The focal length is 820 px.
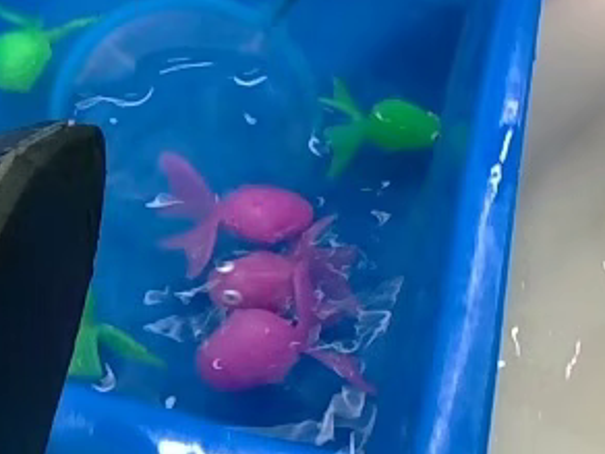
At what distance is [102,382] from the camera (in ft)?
0.609

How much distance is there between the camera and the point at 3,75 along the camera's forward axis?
233 mm

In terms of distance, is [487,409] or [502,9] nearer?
[487,409]

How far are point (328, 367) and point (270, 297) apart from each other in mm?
22

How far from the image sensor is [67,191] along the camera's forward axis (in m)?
0.083

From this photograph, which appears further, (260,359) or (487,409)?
(260,359)

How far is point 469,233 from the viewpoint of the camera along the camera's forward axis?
149mm

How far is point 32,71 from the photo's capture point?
0.770 feet

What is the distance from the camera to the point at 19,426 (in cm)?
7.2

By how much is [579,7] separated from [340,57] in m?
0.133

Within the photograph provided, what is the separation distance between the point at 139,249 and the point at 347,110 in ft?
0.240

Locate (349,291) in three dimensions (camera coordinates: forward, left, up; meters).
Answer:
(0.203, -0.012, -0.016)

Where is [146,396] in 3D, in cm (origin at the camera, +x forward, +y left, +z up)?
(18.4, 3.5, -3.7)

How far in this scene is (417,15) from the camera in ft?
0.885

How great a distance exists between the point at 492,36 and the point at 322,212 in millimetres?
65

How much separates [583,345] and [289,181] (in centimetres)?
8.9

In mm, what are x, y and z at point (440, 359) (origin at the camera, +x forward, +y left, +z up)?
(134, -23, -22)

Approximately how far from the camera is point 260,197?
8.23 inches

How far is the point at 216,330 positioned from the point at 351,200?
0.176ft

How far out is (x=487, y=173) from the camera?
15.7 centimetres
